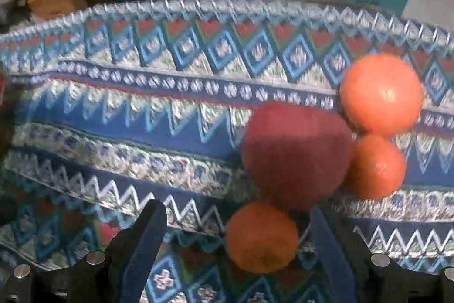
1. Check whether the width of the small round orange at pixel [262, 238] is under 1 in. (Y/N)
N.
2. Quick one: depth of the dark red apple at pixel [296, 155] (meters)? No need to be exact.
About 0.15 m.
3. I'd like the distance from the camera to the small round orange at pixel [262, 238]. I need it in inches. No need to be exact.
About 6 in.
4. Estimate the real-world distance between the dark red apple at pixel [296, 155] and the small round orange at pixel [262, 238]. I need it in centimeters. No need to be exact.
About 5 cm.
